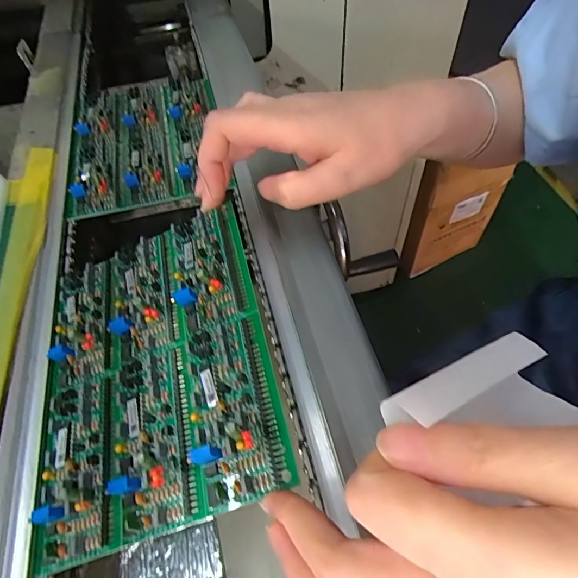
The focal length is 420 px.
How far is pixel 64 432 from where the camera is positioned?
0.684ft

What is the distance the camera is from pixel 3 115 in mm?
519

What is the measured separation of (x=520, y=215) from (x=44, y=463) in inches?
57.50

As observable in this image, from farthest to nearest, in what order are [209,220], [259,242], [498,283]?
[498,283] > [259,242] > [209,220]

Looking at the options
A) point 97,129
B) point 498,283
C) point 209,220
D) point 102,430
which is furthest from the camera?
point 498,283

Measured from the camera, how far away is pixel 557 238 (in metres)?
1.345

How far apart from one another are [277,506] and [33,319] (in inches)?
7.44

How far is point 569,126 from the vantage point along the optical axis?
0.272 metres

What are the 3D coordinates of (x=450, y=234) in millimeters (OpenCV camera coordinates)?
(419, -142, 1079)

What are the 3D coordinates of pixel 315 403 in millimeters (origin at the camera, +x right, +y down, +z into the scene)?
(14, 59, 212)

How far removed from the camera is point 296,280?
0.836 feet

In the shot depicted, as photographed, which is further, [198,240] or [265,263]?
[265,263]

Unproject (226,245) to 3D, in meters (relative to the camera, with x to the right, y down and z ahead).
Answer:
(-0.036, -0.025, 0.238)

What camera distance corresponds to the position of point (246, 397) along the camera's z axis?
0.615 ft

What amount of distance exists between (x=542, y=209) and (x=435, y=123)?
1312 mm

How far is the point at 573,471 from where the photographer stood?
10.0 cm

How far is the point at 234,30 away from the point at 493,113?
1.152 ft

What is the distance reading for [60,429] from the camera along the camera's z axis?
8.25 inches

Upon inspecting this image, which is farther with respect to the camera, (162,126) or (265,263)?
(162,126)

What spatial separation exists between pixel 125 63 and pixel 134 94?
0.977ft

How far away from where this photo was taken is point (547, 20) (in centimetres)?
29.2

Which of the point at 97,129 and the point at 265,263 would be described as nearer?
the point at 265,263

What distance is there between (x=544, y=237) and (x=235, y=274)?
4.678ft
